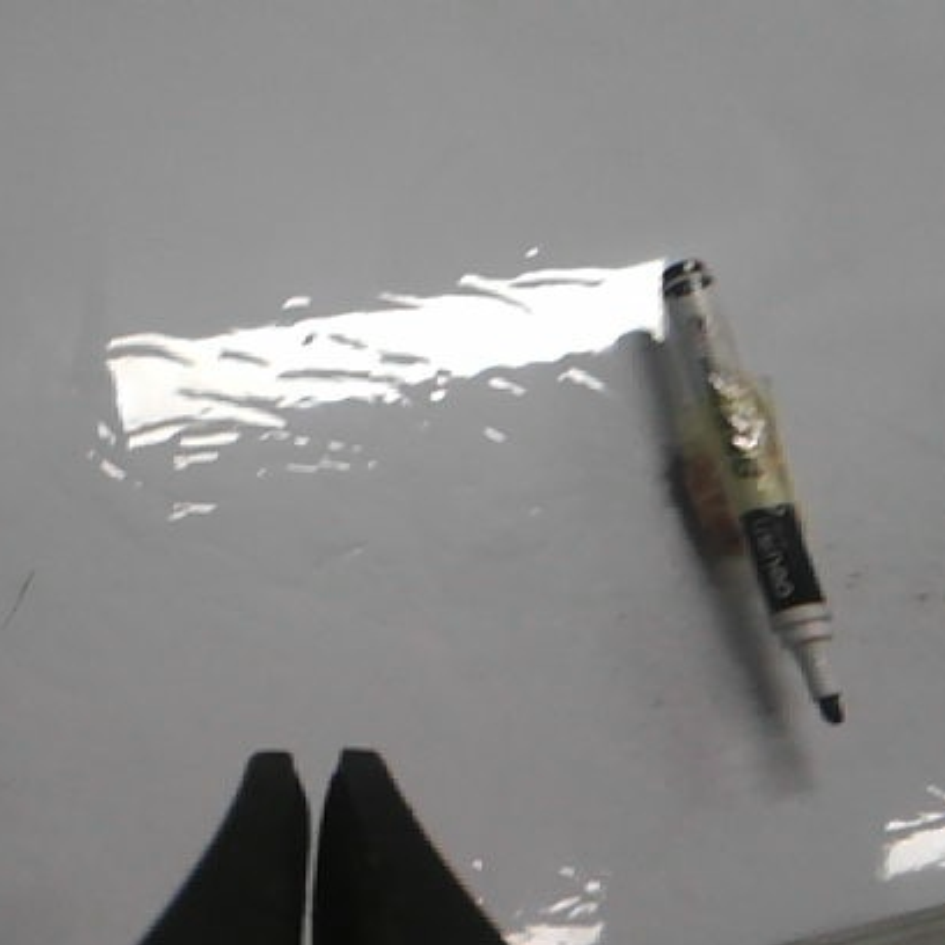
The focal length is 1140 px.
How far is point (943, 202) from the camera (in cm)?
37.7
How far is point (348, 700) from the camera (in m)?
0.300
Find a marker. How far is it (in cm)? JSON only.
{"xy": [726, 418], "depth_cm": 31.5}
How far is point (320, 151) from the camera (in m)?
0.361
